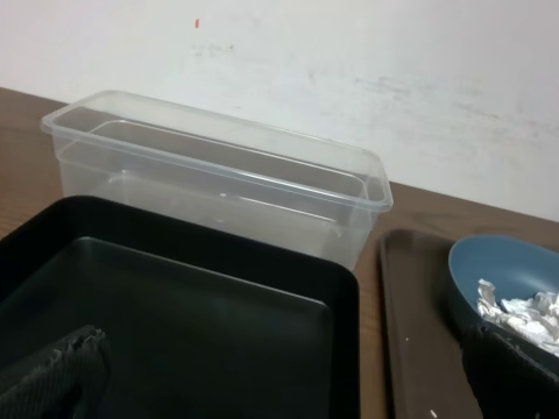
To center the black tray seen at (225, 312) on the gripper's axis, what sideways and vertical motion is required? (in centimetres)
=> 4.8cm to the left, 14.2cm down
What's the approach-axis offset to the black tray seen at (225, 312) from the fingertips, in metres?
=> ~0.174m
